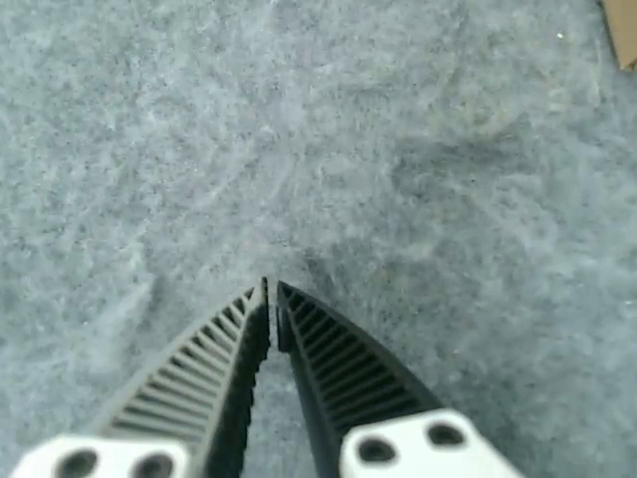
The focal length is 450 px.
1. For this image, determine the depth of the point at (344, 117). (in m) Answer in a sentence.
The camera sees the point at (344, 117) at a depth of 0.152m.
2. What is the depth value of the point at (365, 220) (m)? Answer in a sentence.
From the lens, the point at (365, 220) is about 0.146m away.
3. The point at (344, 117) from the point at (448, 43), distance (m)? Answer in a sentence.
The direct distance between the point at (344, 117) and the point at (448, 43) works out to 0.045m.
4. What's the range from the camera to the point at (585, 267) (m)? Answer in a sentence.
Seen from the camera, the point at (585, 267) lies at a depth of 0.142m.
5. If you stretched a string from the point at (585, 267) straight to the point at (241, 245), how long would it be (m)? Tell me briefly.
Straight-line distance, the point at (585, 267) to the point at (241, 245): 0.109m.
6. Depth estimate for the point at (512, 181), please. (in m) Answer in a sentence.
In this image, the depth of the point at (512, 181) is roughly 0.148m.
